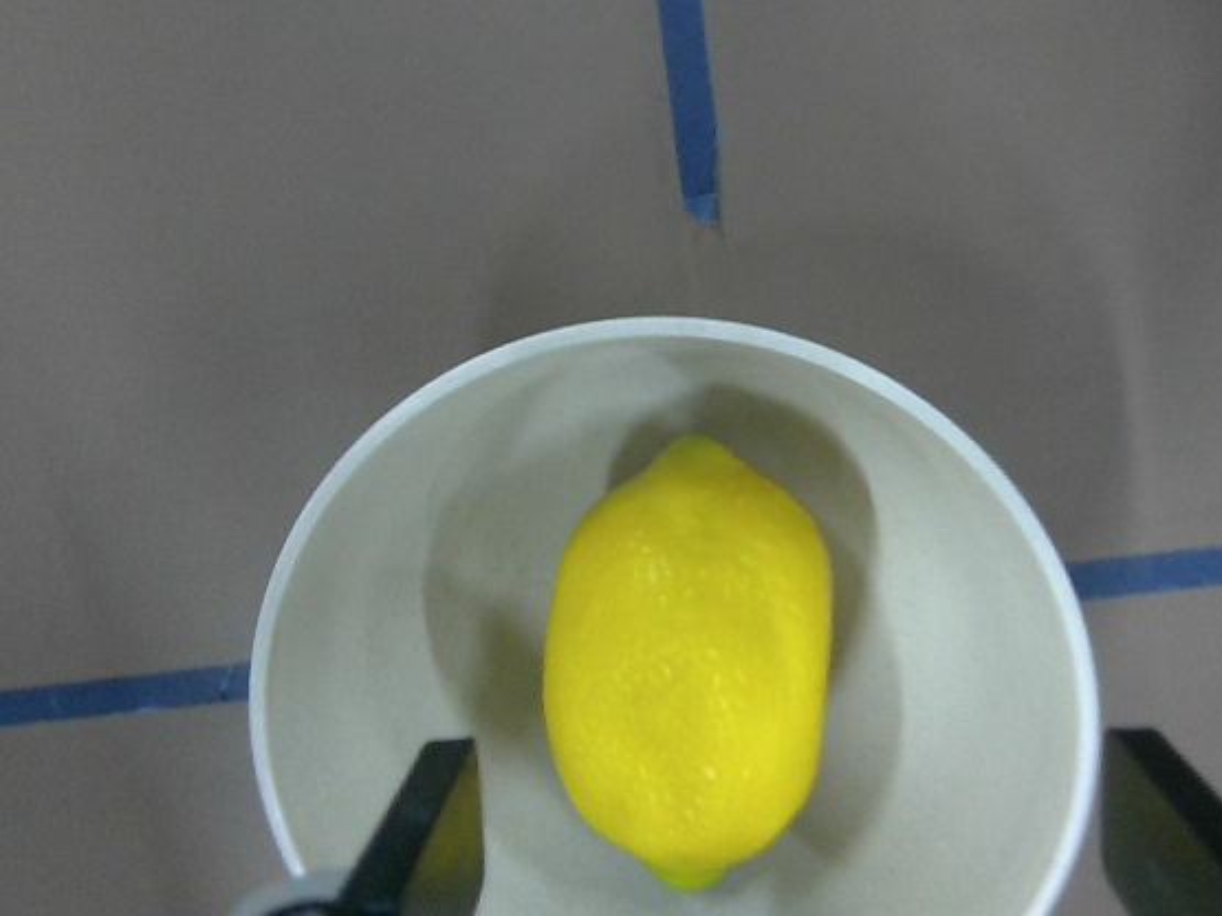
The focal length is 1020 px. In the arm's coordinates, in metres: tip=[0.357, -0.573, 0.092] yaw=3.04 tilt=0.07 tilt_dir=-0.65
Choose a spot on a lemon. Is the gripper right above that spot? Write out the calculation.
Lemon: at (688, 685)
Going straight down, the gripper lands at: (782, 680)
Error right in the picture ≈ -0.018 m
Error up in the picture ≈ -0.001 m
Picture right, in the arm's axes = (cos(yaw), sin(yaw)) = (cos(3.04), sin(3.04)) = (-0.995, 0.101)
Picture up, in the arm's axes = (-sin(yaw), cos(yaw)) = (-0.101, -0.995)
Move = error right × picture right + error up × picture up = -0.018 × (-0.995, 0.101) + (-0.001) × (-0.101, -0.995) = (0.018, -0.001) m
Target = tip + move = (0.357, -0.573) + (0.018, -0.001) = (0.375, -0.574) m
Length of the move = √(0.018² + (-0.001)²) = 0.018 m
Lined up (within 0.02 m)? 0.018 < 0.02, so yes
